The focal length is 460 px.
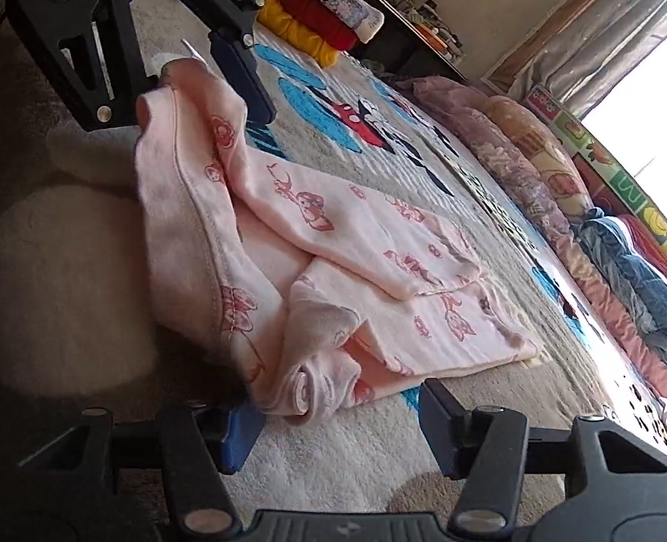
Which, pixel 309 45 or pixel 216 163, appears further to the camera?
pixel 309 45

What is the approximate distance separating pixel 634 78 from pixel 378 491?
6.671 ft

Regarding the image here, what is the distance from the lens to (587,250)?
1222 millimetres

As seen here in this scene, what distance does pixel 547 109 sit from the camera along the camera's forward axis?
1701 millimetres

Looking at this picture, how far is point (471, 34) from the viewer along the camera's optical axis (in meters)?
2.02

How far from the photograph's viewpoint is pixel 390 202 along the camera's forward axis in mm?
356

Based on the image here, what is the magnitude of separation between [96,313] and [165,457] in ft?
0.28

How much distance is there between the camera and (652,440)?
59.3 cm

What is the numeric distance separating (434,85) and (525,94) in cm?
46.6

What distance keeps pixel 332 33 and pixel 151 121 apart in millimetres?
557

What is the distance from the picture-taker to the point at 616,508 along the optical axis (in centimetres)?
5.1

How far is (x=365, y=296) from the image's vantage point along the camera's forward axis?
0.23 meters

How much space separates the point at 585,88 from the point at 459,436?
1.99 metres

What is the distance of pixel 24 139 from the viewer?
0.16 meters

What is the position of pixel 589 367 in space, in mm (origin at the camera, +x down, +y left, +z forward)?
(127, -339, 541)

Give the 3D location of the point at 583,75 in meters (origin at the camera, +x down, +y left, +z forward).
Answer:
(-0.807, -1.022, 1.587)

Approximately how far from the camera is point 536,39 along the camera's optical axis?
70.45 inches

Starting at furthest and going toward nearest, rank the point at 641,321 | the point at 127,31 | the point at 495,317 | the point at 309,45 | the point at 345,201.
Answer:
1. the point at 641,321
2. the point at 309,45
3. the point at 495,317
4. the point at 345,201
5. the point at 127,31

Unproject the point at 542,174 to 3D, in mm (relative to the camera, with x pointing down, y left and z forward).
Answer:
(-319, -682, 1389)

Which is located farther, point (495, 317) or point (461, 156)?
point (461, 156)

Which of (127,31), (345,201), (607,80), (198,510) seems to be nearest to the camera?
(198,510)

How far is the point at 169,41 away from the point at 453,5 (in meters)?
2.26

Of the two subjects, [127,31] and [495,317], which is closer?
[127,31]
